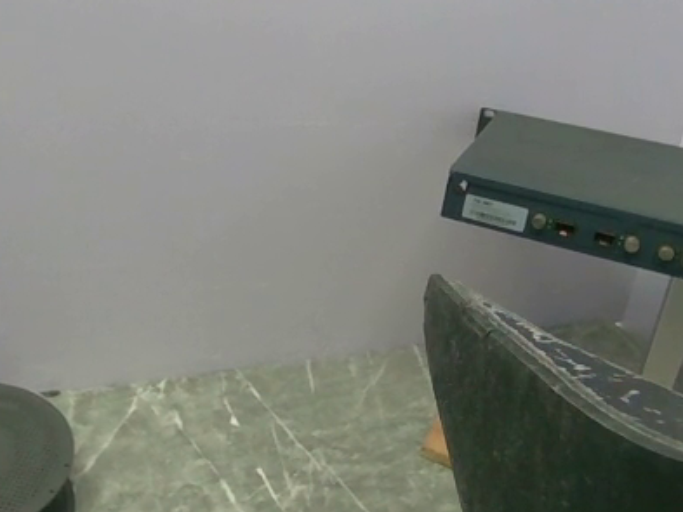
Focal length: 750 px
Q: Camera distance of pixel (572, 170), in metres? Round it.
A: Around 0.68 metres.
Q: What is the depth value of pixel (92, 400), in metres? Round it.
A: Somewhere near 0.79 metres.
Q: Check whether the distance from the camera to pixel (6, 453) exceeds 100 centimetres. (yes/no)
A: No.
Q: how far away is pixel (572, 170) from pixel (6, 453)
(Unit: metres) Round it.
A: approx 0.54 metres
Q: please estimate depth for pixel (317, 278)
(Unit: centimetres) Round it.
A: Close to 89 centimetres.
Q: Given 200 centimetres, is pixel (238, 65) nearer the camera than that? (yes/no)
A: Yes.
